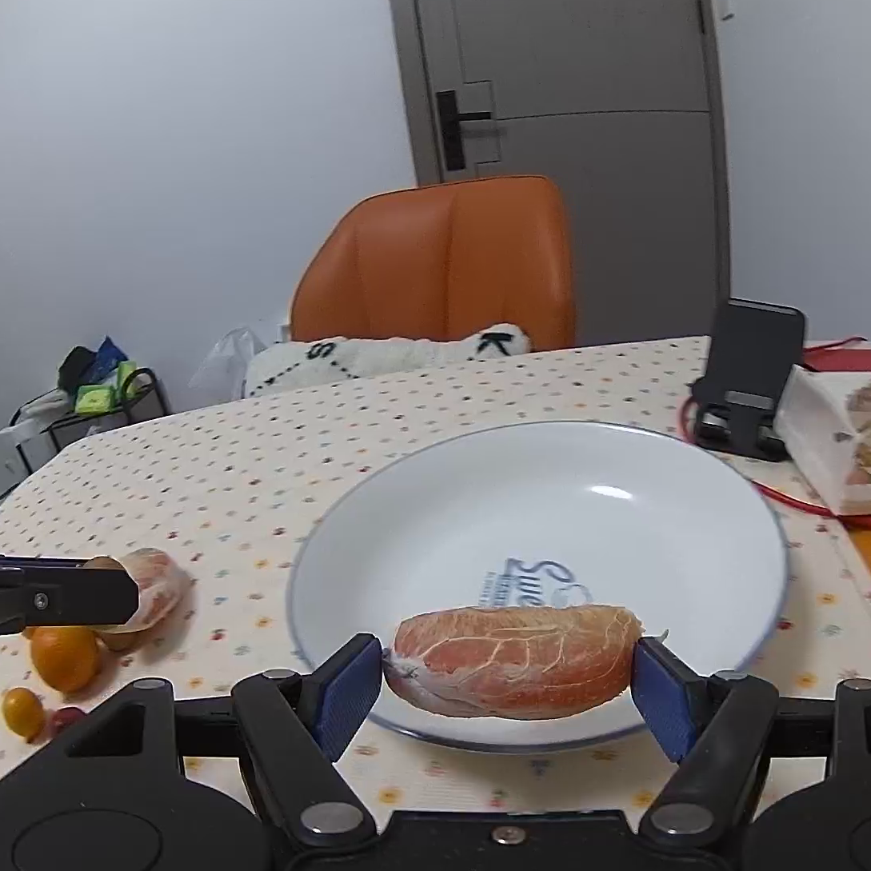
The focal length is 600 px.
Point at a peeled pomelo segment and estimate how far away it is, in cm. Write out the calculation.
Pixel: (515, 662)
Opposite edges: (386, 666), (631, 660)
Span in pixels = sqrt((631 - 386)**2 + (666 - 660)**2) = 245 px
Actual span ~ 5.5 cm
Depth = focal length * actual span / span in pixels = 600 * 5.5 / 245 = 13.5 cm
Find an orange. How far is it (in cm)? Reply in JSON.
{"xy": [61, 652], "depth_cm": 22.6}
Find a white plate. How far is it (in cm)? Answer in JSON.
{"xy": [560, 514], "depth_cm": 30.2}
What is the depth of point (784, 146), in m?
1.079
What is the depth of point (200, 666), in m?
0.252
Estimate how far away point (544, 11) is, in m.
1.204
